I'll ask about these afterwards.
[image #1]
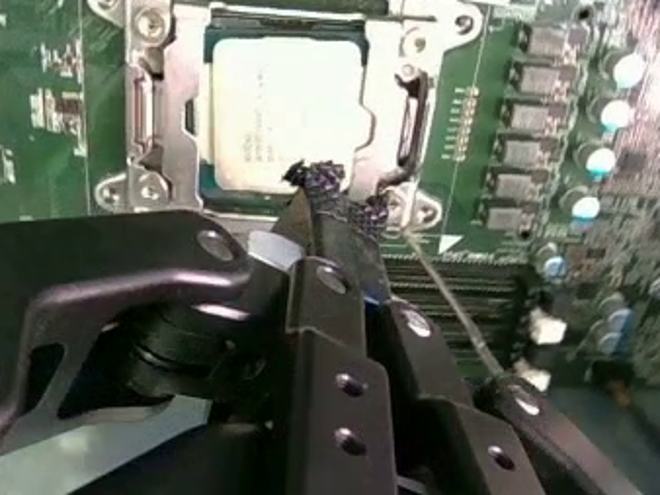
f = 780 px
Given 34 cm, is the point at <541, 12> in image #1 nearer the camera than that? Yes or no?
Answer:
yes
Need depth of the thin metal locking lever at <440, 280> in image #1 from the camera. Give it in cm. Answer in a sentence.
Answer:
The thin metal locking lever at <440, 280> in image #1 appears at a camera distance of 24.4 cm.
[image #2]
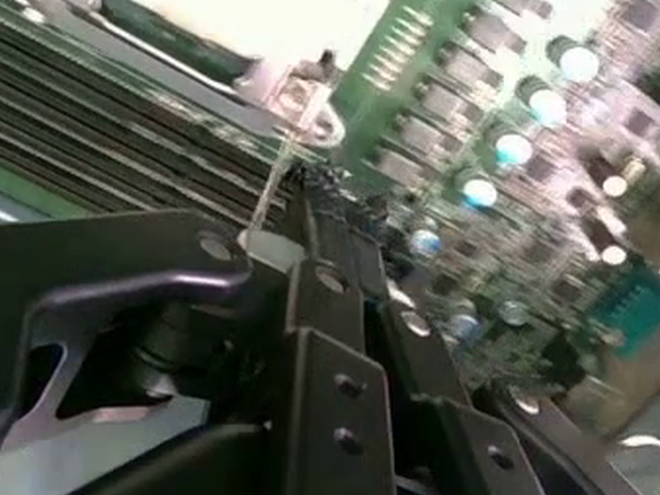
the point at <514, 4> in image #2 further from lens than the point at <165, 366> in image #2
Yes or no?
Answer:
yes
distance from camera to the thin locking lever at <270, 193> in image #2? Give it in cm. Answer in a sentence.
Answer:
Seen from the camera, the thin locking lever at <270, 193> in image #2 lies at a depth of 21.8 cm.
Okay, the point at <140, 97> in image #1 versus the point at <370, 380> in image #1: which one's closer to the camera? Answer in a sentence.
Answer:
The nearer to the camera, of the point at <140, 97> in image #1 and the point at <370, 380> in image #1, is the point at <370, 380> in image #1.
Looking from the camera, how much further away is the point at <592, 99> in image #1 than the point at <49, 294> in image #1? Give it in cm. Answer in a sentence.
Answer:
Depth-wise, the point at <592, 99> in image #1 exceeds the point at <49, 294> in image #1 by 13.9 cm.
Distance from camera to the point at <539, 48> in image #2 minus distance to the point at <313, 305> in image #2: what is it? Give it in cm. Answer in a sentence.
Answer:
The distance from the camera to the point at <539, 48> in image #2 exceeds that to the point at <313, 305> in image #2 by 9.5 cm.
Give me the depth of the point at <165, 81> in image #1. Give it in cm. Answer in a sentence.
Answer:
The distance between the lens and the point at <165, 81> in image #1 is 20.3 cm.
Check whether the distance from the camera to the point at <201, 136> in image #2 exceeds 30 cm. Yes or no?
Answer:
no
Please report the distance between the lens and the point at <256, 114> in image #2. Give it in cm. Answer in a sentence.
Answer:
Seen from the camera, the point at <256, 114> in image #2 lies at a depth of 20.8 cm.
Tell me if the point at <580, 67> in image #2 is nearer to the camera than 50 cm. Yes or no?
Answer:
yes
